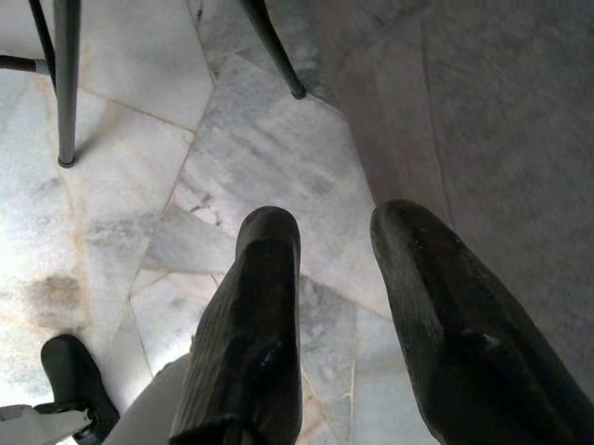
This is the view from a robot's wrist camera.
distance from the marble floor at pixel <251, 176> to point <389, 58>: 39.0 cm
the marble floor at pixel <251, 176> camera range: 64.9 cm
direct distance point <475, 300>–point <202, 69>: 66.9 cm
point <19, 211> ↔ point <478, 179> distance: 68.2 cm
point <478, 179> camera range: 26.3 cm
point <99, 268> depth from viewpoint: 62.5 cm
point <330, 222> depth estimate: 65.5 cm
